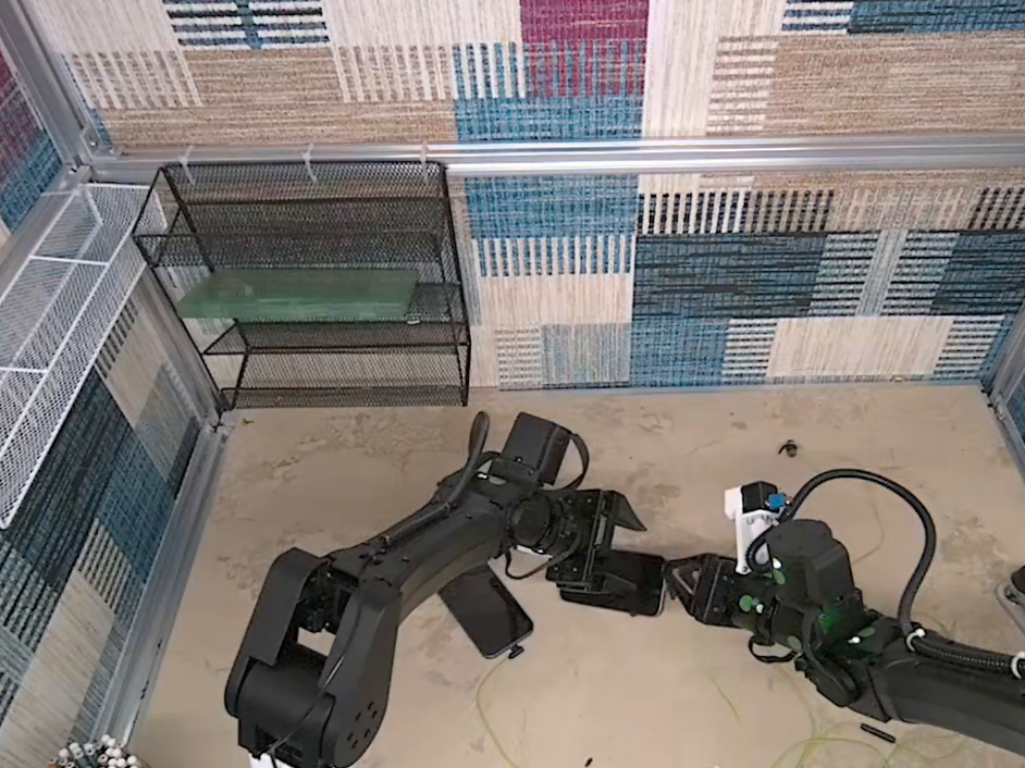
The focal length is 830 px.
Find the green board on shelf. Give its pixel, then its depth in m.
(218, 297), 1.041 m
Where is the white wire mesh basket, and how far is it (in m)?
(50, 312), 0.842 m
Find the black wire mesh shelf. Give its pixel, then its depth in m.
(318, 280), 1.093 m
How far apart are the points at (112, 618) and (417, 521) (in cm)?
59.0
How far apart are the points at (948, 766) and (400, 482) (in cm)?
75.4
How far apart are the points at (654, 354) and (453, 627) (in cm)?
50.6
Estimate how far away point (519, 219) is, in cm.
105.6
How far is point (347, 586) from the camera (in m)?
0.566
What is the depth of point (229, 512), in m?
1.114
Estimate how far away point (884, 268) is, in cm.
112.4
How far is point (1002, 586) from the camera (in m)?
1.008
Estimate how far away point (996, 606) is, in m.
1.003
